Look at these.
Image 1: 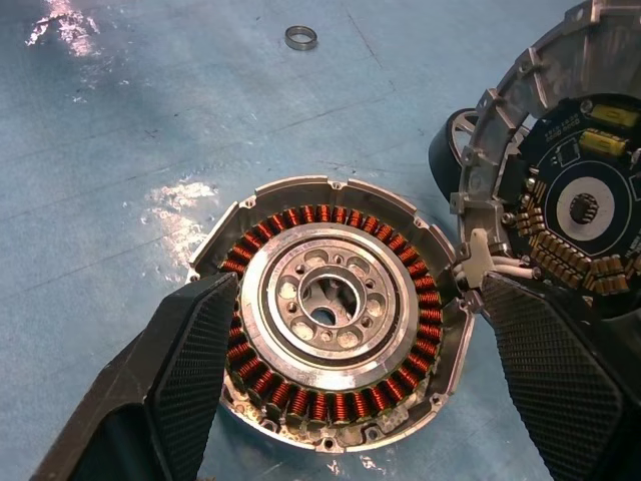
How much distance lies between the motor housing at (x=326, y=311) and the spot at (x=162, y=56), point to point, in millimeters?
189
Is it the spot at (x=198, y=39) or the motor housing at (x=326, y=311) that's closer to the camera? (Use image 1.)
motor housing at (x=326, y=311)
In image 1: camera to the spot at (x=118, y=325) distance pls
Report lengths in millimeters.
158
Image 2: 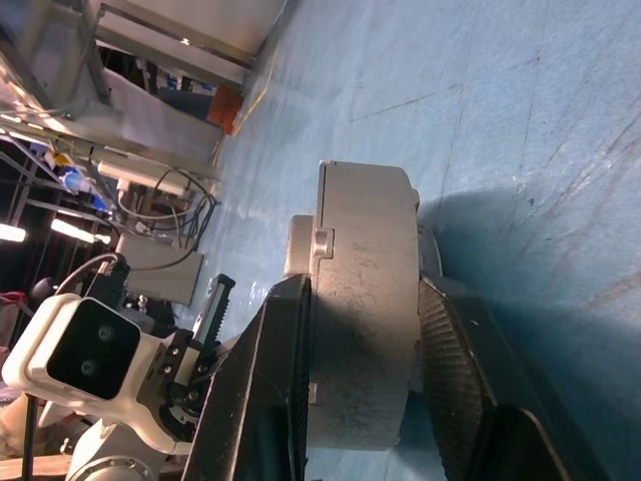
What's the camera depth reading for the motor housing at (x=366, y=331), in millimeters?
90
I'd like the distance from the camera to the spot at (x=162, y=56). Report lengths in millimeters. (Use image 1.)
240
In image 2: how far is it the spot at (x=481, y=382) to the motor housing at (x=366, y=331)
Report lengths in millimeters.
32
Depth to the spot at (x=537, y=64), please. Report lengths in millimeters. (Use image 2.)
127
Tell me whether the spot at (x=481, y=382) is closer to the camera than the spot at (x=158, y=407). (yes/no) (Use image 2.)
yes
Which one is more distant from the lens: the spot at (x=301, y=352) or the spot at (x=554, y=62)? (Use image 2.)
spot at (x=554, y=62)
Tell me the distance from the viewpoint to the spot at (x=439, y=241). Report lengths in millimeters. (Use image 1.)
152
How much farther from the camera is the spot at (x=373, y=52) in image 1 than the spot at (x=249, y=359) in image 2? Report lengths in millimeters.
207
